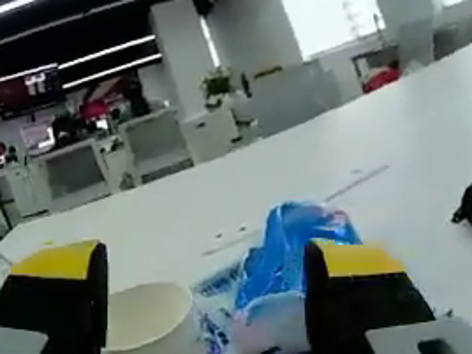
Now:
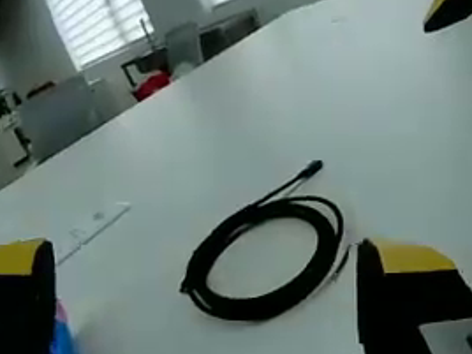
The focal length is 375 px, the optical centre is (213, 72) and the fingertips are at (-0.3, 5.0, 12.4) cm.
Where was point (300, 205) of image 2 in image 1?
out of view
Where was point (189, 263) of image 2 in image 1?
[463, 197]
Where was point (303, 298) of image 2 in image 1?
out of view
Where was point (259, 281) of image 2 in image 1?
out of view
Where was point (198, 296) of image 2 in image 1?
[470, 222]
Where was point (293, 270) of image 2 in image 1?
out of view
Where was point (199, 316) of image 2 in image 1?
out of view
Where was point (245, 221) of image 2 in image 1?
out of view
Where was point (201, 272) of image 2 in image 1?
out of view
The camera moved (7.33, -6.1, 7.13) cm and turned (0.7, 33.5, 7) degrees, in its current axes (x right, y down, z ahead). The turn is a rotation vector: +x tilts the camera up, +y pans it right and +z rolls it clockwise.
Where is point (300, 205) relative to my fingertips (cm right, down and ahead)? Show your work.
Same point in image 1: out of view, so can't triangulate
Depth ≈ 31.3 cm
Right of the camera ≈ 7.8 cm
Down from the camera ≈ 11.8 cm
From the fingertips = (right, down, depth) − fingertips = (7.8, 11.8, 31.3) − (-0.3, 5.0, 12.4) = (8.1, 6.8, 18.9) cm
Is that point where the fingertips would close? no
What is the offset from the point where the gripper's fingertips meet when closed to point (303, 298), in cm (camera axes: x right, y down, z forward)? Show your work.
Same point in image 1: out of view, so can't triangulate
Depth ≈ 21.5 cm
Right of the camera ≈ 6.2 cm
Down from the camera ≈ 15.3 cm
From the fingertips = (right, down, depth) − fingertips = (6.2, 15.3, 21.5) − (-0.3, 5.0, 12.4) = (6.5, 10.3, 9.1) cm
Is that point where the fingertips would close? no
